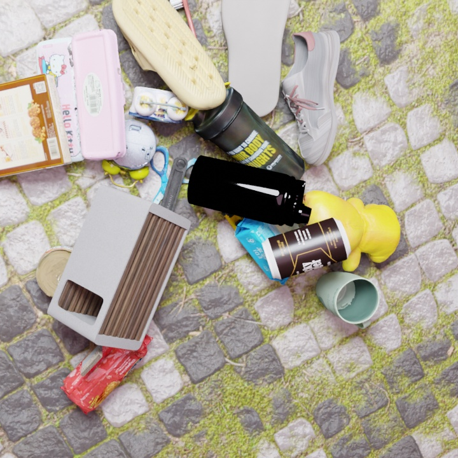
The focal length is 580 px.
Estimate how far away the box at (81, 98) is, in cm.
93.7
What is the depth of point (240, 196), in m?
0.93
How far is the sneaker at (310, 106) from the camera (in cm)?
100.5
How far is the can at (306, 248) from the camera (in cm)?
94.6
